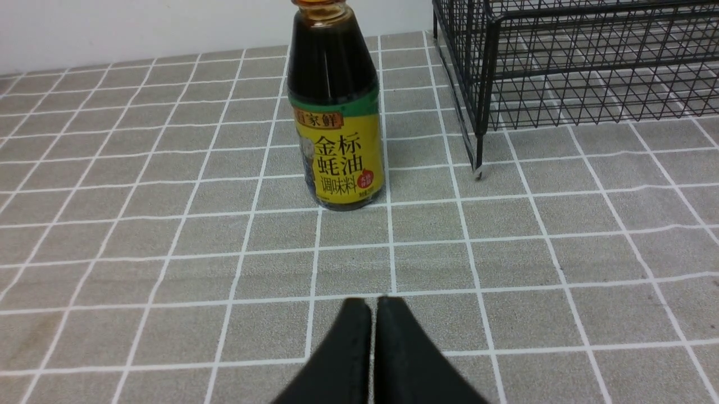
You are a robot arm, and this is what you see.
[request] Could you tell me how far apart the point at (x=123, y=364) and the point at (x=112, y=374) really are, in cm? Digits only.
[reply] 0.7
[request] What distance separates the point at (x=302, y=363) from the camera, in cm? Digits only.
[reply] 26.3
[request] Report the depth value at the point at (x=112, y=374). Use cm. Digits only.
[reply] 26.5
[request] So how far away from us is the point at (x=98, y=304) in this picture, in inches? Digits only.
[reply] 11.8
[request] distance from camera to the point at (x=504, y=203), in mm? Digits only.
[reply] 345
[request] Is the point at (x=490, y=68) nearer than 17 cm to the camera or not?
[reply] no
